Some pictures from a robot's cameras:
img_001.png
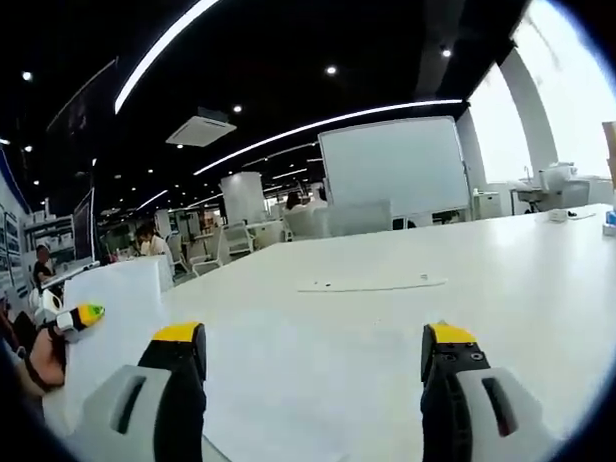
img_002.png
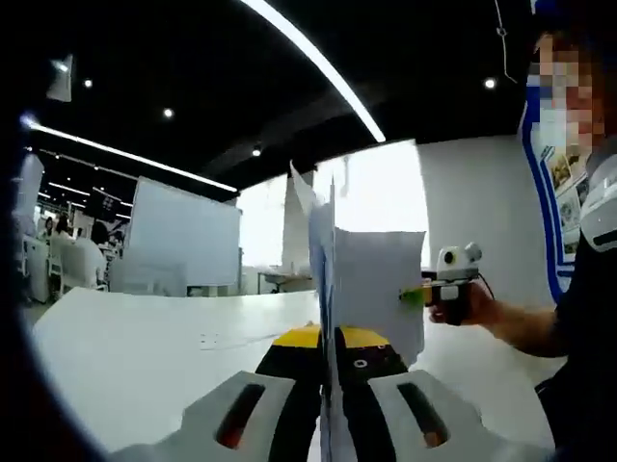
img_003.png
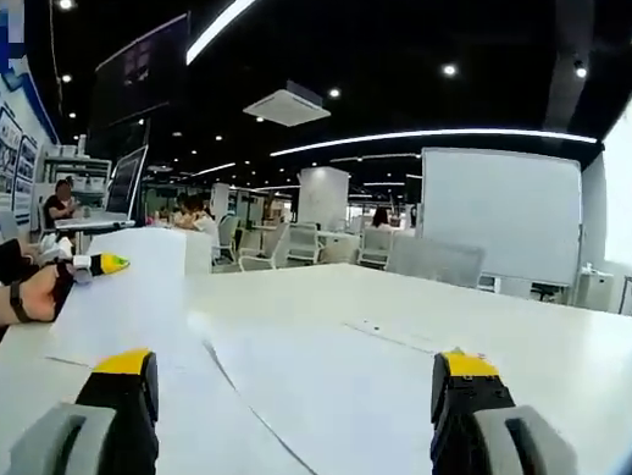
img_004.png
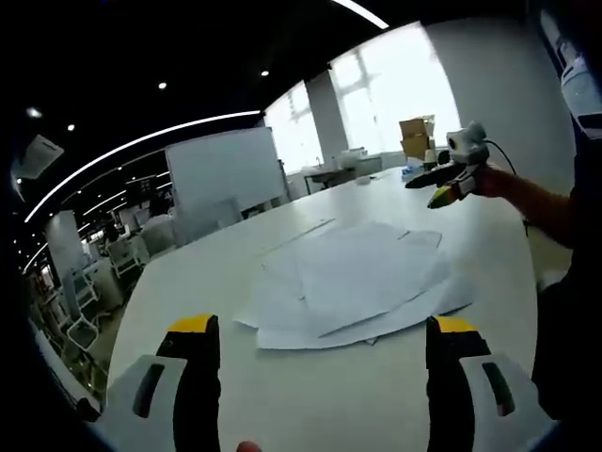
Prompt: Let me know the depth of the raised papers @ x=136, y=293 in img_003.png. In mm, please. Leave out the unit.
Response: 303

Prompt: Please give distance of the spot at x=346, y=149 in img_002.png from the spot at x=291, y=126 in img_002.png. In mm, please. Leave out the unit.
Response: 1025

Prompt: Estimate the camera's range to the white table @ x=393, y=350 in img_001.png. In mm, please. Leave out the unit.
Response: 198

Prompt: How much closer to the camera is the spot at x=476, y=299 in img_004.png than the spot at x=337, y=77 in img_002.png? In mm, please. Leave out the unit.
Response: 1285

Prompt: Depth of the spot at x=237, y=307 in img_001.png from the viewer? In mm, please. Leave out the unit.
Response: 398

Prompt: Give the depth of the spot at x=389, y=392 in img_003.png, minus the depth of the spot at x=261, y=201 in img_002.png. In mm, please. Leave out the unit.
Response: -3857

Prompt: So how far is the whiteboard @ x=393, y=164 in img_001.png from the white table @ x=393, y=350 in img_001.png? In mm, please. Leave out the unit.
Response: 1149

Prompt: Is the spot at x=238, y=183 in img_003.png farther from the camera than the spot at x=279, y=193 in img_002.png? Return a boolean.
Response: true

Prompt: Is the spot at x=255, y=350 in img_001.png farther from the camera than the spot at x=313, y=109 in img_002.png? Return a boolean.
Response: false

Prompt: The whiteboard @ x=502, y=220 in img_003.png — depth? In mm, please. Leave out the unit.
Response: 961

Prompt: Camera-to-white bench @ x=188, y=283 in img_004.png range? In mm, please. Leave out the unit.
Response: 423

